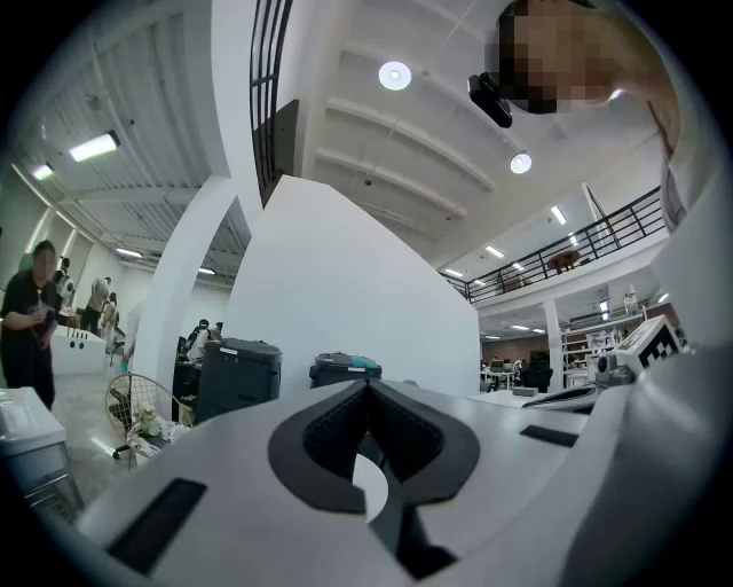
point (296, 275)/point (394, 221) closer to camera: Point (296, 275).
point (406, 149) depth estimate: 3.94 m.
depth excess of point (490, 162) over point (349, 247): 1.28 m.
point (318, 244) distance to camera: 2.26 m.
